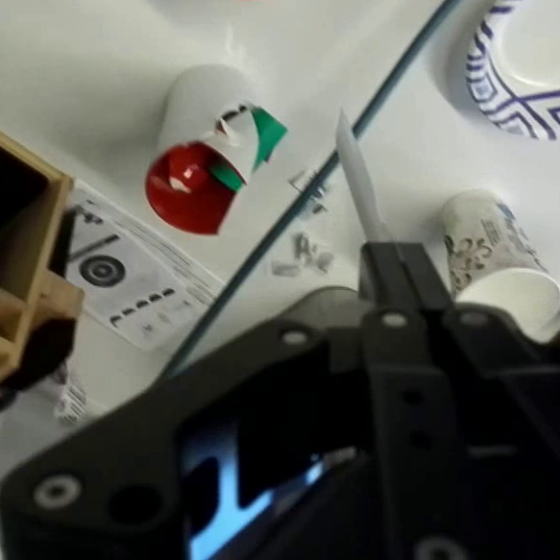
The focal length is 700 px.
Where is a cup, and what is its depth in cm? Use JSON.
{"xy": [501, 280], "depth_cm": 55.3}
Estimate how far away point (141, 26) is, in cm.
51.8
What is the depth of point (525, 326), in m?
0.60
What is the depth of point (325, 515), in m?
0.09
